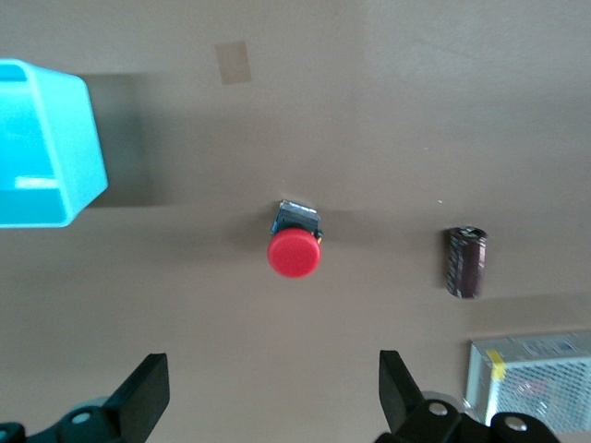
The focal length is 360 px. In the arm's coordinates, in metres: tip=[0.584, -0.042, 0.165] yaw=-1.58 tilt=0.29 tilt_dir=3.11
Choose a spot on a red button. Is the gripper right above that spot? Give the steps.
Red button: at (295, 251)
Going straight down, the gripper lands at: (284, 260)
Error right in the picture ≈ 0.009 m
Error up in the picture ≈ 0.007 m
Picture right, in the arm's axes = (cos(yaw), sin(yaw)) = (cos(-1.58), sin(-1.58)) = (-0.009, -1.000)
Picture up, in the arm's axes = (-sin(yaw), cos(yaw)) = (1.000, -0.009)
Move = error right * picture right + error up * picture up = 0.009 * (-0.009, -1.000) + 0.007 * (1.000, -0.009) = (0.007, -0.009) m
Target = tip + move = (0.584, -0.042) + (0.007, -0.009) = (0.591, -0.051) m
Length of the move = sqrt(0.007^2 + (-0.009)^2) = 0.011 m
Lined up (within 0.02 m)? 0.011 < 0.02, so yes
